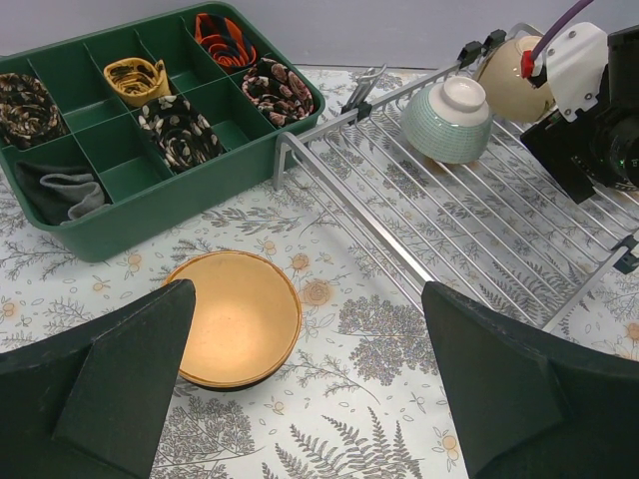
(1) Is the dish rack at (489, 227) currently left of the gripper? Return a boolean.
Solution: False
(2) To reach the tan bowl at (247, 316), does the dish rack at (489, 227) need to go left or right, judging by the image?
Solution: Left
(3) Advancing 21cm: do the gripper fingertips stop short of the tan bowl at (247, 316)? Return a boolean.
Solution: False
